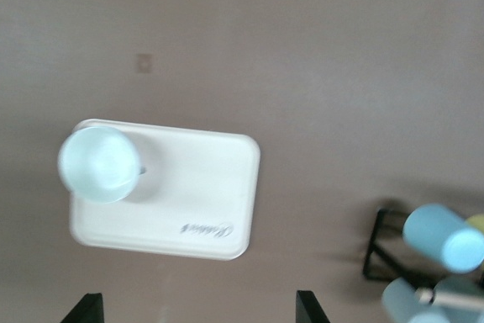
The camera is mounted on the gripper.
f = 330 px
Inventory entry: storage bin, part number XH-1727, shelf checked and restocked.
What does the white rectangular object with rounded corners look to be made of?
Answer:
It looks like it is made of smooth plastic.
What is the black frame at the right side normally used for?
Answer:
It is normally used for holding cups.
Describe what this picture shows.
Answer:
A pale blue cup sits on a white tray on a plain brownish-grey surface, with a black rack holding more cups at the lower right and two dark gripper tips at the bottom edge.
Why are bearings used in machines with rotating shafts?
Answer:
Bearings support the shaft and reduce friction as it turns.
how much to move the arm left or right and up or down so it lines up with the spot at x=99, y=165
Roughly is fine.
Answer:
Left by 0.19 meters and up by 0.04 meters
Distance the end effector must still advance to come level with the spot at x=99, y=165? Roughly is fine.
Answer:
About 0.37 meters
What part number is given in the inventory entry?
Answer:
XH-1727
